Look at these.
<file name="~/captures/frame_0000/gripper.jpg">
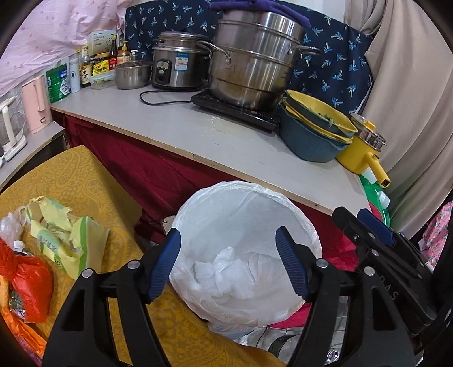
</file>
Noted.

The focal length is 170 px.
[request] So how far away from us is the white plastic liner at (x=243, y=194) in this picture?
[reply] ~342 millimeters
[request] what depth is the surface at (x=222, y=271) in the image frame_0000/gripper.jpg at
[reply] ~423 millimeters
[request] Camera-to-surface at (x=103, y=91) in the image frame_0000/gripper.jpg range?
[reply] ~561 millimeters
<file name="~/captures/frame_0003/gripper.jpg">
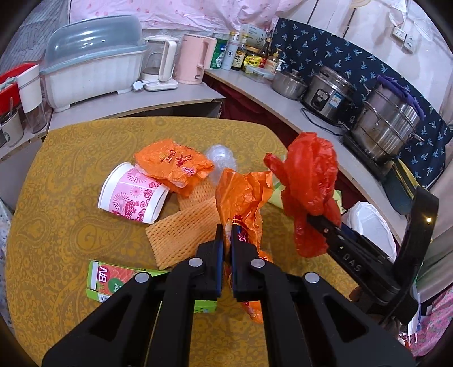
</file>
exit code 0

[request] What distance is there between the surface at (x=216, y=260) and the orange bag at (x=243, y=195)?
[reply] ~51 millimeters
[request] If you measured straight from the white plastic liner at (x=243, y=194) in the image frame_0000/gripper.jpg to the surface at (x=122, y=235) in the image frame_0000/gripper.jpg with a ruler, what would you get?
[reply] ~235 millimeters
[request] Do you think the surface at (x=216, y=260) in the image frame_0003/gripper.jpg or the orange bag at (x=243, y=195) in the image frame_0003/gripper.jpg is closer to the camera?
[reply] the surface at (x=216, y=260) in the image frame_0003/gripper.jpg
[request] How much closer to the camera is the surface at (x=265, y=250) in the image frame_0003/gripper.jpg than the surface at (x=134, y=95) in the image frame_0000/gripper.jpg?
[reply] 290 millimeters
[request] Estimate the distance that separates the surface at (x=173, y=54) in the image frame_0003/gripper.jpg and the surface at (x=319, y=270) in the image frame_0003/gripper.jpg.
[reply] ~753 millimeters
